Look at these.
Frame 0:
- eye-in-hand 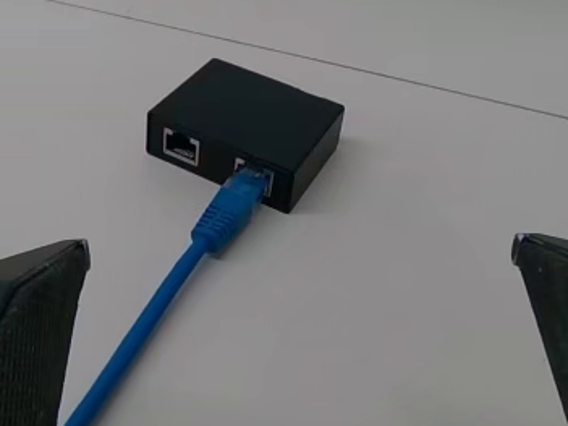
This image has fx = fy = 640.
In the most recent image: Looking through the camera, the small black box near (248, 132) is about 0.206 m away.
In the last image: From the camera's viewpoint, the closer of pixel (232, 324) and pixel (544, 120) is pixel (232, 324).
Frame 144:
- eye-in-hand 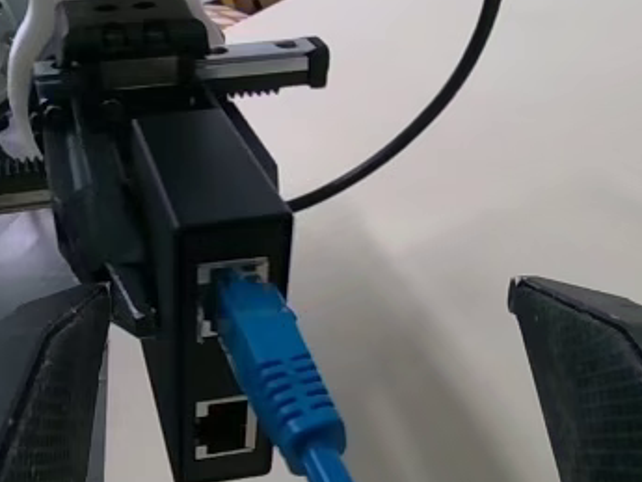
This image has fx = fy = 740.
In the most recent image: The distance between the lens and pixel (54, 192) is 0.150 m.
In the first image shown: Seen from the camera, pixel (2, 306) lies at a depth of 0.070 m.
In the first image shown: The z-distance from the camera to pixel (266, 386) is 0.157 m.
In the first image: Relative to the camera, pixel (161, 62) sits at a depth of 0.264 m.
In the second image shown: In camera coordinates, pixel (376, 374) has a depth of 0.289 m.
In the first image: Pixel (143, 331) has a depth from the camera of 0.159 m.
